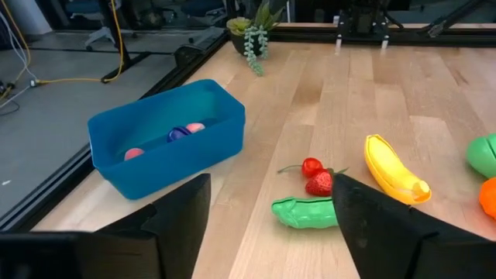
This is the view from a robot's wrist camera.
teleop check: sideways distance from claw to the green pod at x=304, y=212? 4.2 cm right.
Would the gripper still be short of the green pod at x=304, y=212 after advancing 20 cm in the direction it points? no
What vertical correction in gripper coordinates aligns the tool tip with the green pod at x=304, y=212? 9.1 cm down.
